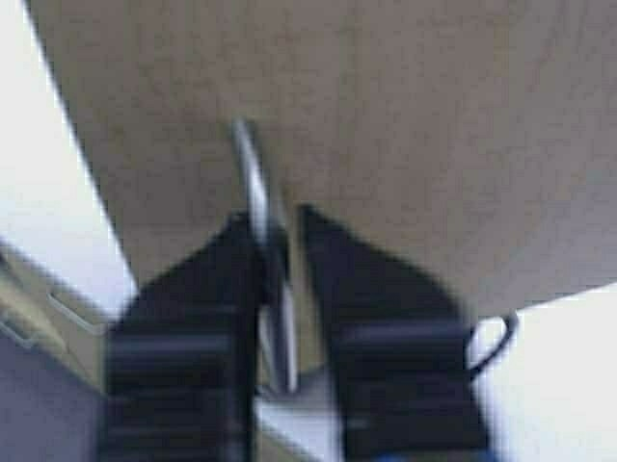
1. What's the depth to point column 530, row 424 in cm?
Roughly 52.8 centimetres
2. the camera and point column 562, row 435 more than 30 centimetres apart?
Yep
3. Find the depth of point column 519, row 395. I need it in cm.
Roughly 54.3 centimetres
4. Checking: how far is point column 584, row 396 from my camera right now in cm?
Roughly 54.4 centimetres
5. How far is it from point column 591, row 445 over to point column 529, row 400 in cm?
Roughly 5.9 centimetres
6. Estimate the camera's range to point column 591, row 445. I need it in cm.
Roughly 51.9 centimetres
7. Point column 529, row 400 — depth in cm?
Roughly 54.0 centimetres
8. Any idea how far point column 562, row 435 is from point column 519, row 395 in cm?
Roughly 4.7 centimetres
